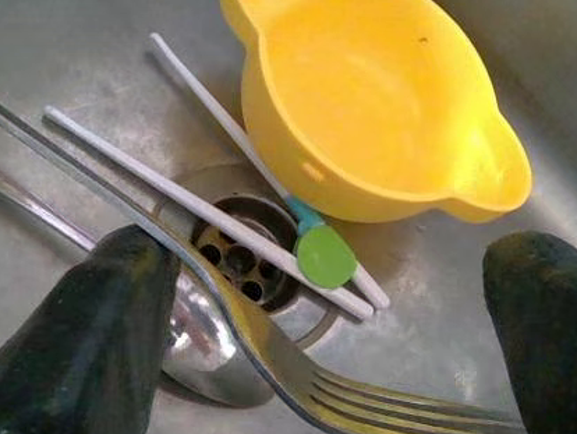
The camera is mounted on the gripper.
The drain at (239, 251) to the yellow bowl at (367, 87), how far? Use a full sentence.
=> The drain at (239, 251) and the yellow bowl at (367, 87) are 9.0cm apart.
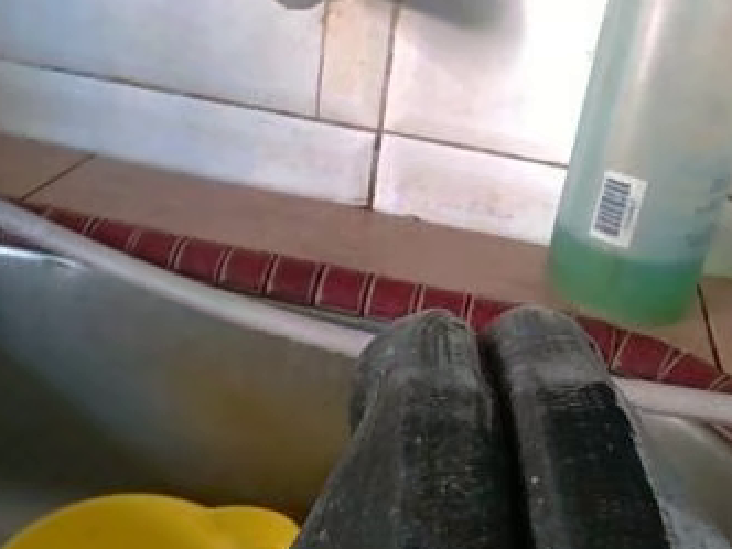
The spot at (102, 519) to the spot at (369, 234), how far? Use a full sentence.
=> The spot at (102, 519) and the spot at (369, 234) are 16.4cm apart.
